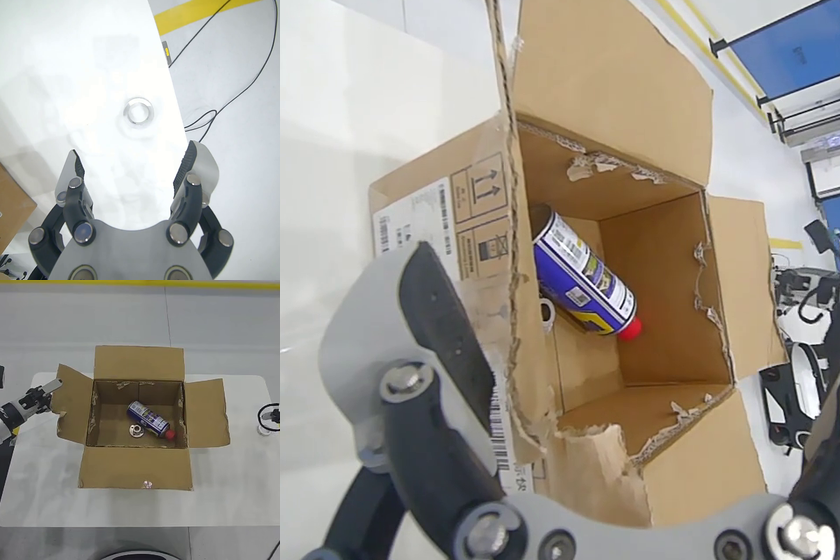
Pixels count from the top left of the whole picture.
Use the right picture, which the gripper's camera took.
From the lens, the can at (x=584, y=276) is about 432 mm away.
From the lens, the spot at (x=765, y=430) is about 2814 mm away.
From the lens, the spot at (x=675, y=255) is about 490 mm away.
